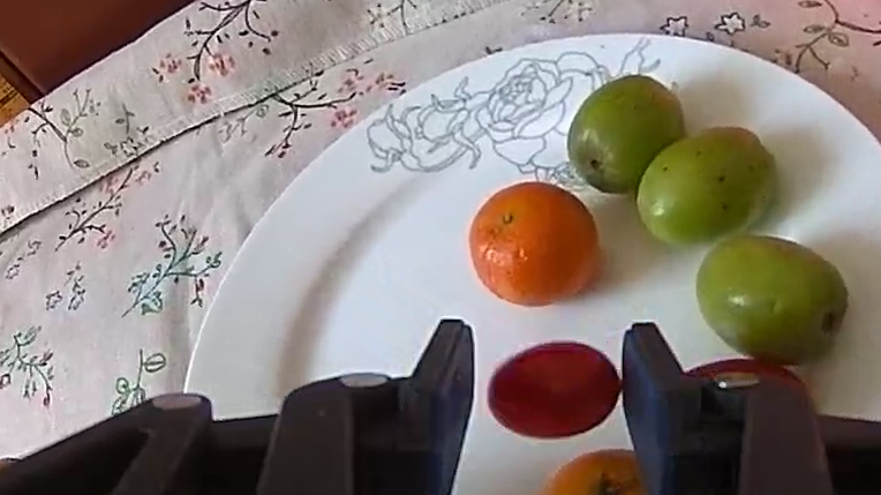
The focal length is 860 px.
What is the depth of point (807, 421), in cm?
8.5
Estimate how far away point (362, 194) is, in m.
0.268
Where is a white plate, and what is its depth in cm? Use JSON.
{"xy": [343, 283], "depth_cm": 25.3}
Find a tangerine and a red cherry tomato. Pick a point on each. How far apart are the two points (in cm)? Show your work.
Tangerine: pixel (535, 247), depth: about 21.1 cm
Red cherry tomato: pixel (554, 387), depth: about 13.2 cm
Offset across the image: about 1.3 cm
Depth offset = 21.1 - 13.2 = 7.9 cm
Total distance = sqrt(offset across the image^2 + depth offset^2) = sqrt(1.3^2 + 7.9^2) = 8.0 cm
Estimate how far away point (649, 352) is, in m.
0.116
